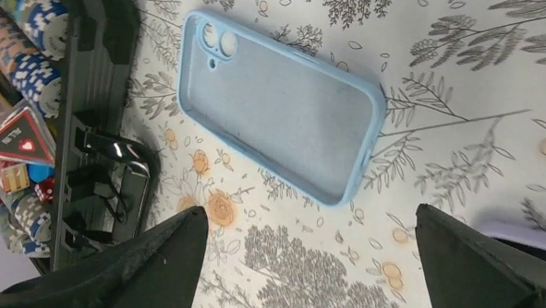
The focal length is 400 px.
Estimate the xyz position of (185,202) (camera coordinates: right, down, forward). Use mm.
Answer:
(-72, 41, 340)

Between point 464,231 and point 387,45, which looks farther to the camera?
point 387,45

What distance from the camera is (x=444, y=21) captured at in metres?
0.174

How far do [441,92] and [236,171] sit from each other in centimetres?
15.4

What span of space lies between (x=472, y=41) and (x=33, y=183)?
0.409m

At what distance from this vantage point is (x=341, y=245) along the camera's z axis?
242mm

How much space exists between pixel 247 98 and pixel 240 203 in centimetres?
8.0

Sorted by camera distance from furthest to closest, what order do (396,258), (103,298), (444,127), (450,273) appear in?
(396,258), (444,127), (450,273), (103,298)

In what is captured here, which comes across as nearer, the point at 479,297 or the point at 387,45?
the point at 479,297

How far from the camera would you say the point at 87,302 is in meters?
0.075

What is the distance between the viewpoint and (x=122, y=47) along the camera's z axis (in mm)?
312

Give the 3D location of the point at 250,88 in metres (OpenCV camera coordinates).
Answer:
(-0.013, -0.041, 0.257)

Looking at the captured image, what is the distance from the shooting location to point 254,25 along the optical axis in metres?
0.247

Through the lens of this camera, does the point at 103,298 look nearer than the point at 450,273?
Yes

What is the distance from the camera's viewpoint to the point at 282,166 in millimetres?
256

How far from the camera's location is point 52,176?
1.289 ft

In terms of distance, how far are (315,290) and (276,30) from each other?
0.552 ft

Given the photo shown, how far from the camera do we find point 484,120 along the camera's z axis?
0.172 m

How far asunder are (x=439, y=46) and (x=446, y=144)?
46mm

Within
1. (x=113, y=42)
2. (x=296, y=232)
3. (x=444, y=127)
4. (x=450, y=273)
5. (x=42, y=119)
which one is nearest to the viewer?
(x=450, y=273)

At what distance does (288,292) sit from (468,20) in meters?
0.209

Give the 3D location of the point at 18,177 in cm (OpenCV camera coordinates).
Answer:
(-24.0, 2.3, 40.0)

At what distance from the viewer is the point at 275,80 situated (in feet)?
0.793
